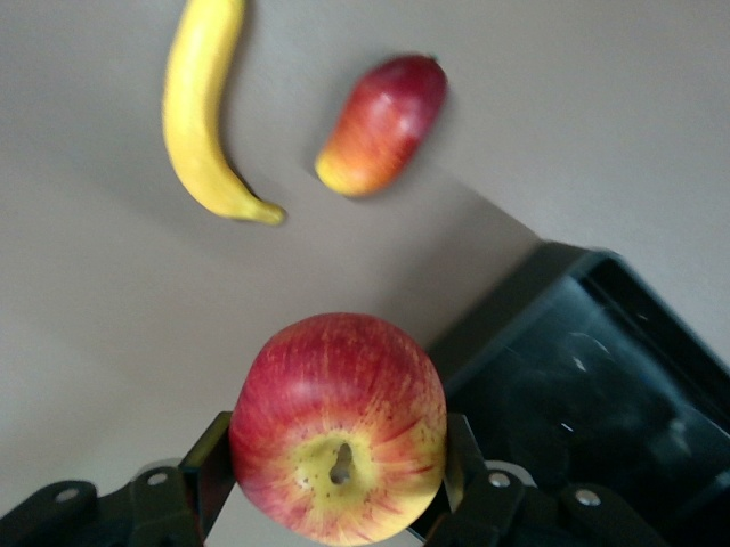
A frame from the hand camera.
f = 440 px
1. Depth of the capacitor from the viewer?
Can't see any capacitor.
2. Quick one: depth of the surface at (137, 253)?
16.1 in.
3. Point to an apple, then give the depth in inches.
(339, 426), 5.1 in
